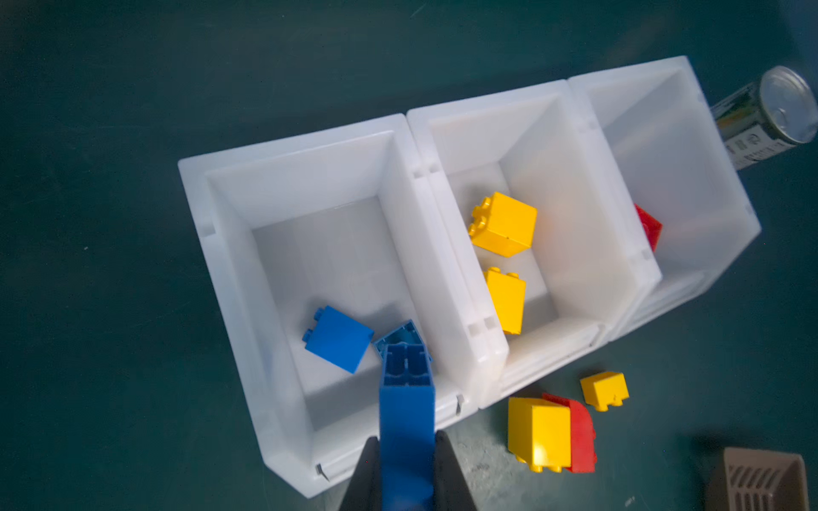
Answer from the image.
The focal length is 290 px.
A gripper closing on the blue lego near 339,339 needs an opening of about 38 mm.
The camera depth at the yellow brick near 501,229 is 219 mm.
